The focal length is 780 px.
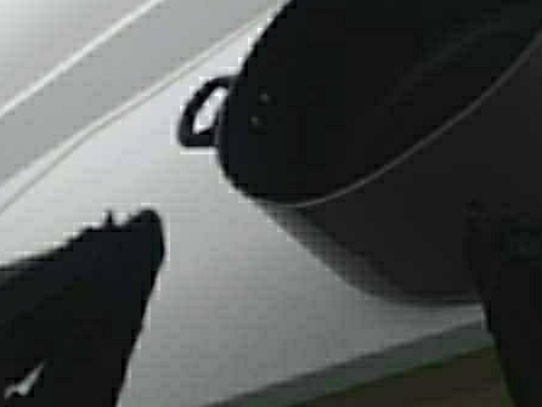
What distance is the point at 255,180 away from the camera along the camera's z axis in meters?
0.480

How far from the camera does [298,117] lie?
54.0 centimetres

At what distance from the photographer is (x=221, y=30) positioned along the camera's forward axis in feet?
2.979

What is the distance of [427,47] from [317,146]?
10.4cm

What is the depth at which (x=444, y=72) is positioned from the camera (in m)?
0.539

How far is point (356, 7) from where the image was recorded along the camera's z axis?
0.526 m

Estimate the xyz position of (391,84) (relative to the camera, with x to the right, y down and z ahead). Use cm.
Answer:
(8.7, -8.6, 55.6)

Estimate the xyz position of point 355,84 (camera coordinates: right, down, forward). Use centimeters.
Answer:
(6.0, -8.5, 55.1)

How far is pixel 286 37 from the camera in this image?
532 millimetres

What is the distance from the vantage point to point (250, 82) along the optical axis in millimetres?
524

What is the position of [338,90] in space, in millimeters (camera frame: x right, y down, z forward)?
(48, -80, 550)

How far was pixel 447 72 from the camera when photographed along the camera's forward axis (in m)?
0.537

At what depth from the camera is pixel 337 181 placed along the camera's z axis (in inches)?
21.24

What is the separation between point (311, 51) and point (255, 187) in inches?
4.76
